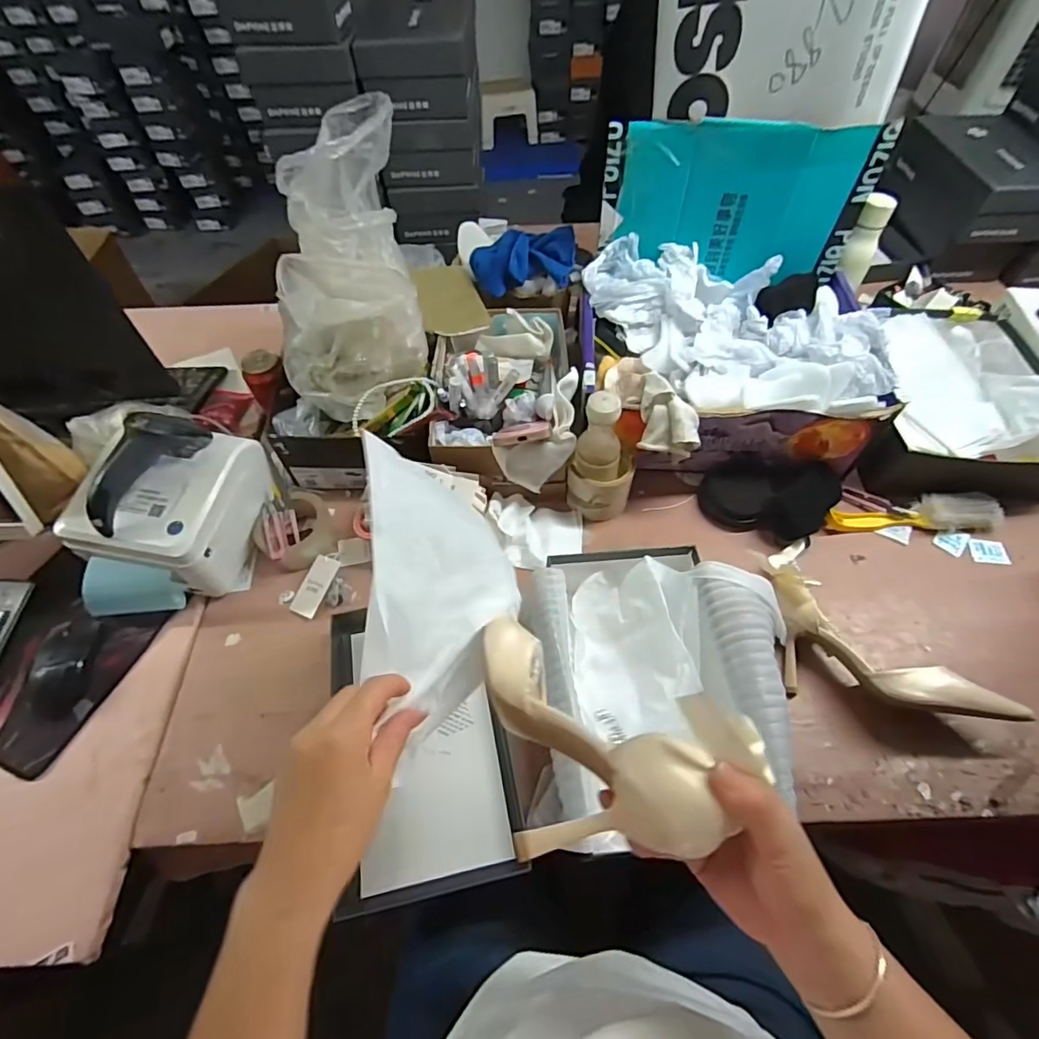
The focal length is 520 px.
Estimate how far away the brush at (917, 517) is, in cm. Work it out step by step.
Edge pixels: (829, 512), (1003, 512)
Physical span across the view: about 23.9 cm
Apparent span = 1003 - 829 = 174 px
Distance from the camera = focal length * physical span / apparent span = 520 * 23.9 / 174 = 71.4 cm
